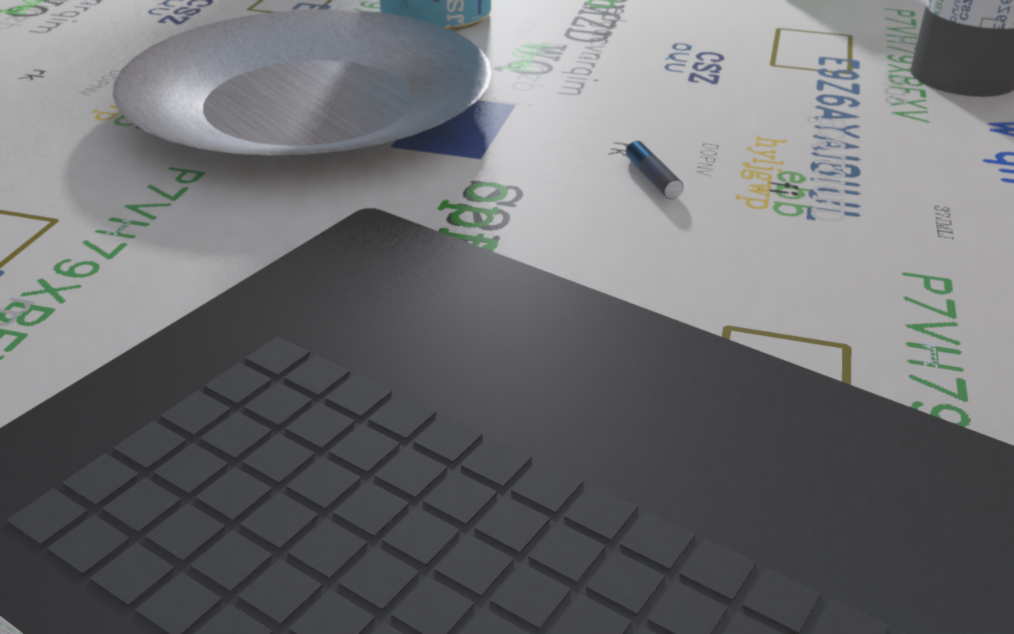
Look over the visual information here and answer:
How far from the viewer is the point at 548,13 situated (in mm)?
703

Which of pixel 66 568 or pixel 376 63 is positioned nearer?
pixel 66 568

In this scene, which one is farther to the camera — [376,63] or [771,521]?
[376,63]

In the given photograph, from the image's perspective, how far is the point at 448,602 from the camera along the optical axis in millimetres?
283

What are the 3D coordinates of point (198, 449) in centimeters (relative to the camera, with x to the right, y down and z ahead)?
(-9.8, 4.2, 33.2)

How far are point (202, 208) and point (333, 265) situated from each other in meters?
0.098

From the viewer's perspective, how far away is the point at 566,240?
0.463m

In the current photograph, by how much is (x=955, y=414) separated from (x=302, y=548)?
0.230 meters

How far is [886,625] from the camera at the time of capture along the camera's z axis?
0.278m

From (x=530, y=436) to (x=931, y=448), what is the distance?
12.9 cm

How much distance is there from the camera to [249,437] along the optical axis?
1.105 ft

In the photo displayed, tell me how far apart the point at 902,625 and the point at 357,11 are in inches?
19.49

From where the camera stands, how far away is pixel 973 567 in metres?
0.296

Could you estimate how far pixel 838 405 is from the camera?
0.354 meters

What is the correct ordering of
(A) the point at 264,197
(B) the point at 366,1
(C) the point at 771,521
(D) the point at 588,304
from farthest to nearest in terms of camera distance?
1. (B) the point at 366,1
2. (A) the point at 264,197
3. (D) the point at 588,304
4. (C) the point at 771,521

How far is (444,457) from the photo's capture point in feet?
1.084

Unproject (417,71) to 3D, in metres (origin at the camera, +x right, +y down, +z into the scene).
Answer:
(-0.051, -0.140, 0.600)

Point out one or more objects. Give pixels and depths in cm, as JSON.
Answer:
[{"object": "battery", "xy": [654, 169], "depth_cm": 50.0}]
